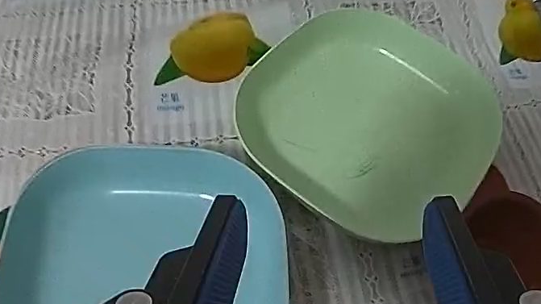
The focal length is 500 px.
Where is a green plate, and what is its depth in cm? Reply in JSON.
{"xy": [372, 121], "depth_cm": 31.2}
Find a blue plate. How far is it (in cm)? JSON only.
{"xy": [89, 226], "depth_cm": 23.3}
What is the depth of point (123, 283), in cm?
22.0
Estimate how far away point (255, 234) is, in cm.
23.3
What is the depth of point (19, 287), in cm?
19.4
